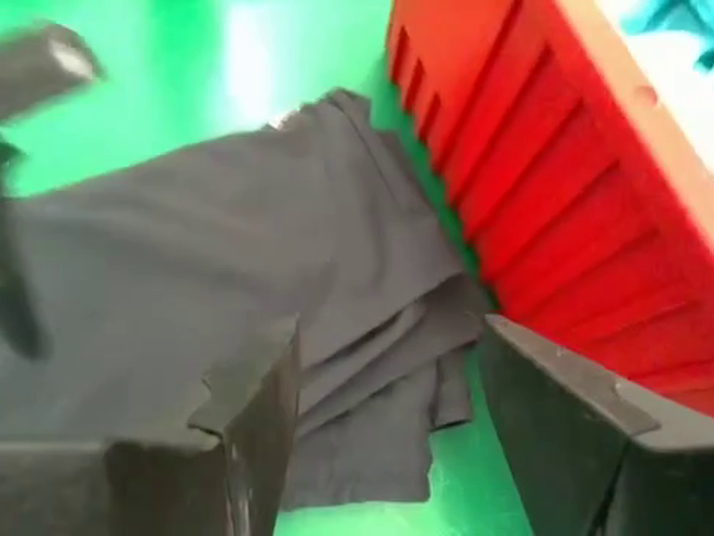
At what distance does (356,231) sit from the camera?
326mm

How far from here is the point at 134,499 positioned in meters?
0.037

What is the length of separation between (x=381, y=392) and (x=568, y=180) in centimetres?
16.2

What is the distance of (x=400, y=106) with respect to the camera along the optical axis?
38.4 centimetres

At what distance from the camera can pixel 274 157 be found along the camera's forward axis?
34.1 cm

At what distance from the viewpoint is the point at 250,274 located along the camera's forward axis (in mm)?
308

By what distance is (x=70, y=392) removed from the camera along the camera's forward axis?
0.273 m

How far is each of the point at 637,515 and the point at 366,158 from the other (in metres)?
0.307

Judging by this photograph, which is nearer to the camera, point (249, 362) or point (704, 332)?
point (249, 362)

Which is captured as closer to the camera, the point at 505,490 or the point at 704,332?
the point at 704,332

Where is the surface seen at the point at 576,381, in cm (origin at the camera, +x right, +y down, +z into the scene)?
(3.4, 1.8, 7.6)

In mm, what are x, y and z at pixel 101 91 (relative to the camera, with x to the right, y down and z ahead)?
(-191, -132, 353)

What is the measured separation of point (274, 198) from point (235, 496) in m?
0.283

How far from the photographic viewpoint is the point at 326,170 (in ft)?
1.118

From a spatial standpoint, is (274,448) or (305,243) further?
(305,243)

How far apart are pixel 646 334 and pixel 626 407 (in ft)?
0.504

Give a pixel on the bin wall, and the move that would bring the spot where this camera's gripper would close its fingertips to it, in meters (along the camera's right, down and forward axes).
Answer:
(537, 134), offset (0.077, -0.081, 0.117)

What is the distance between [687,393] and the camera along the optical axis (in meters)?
0.183
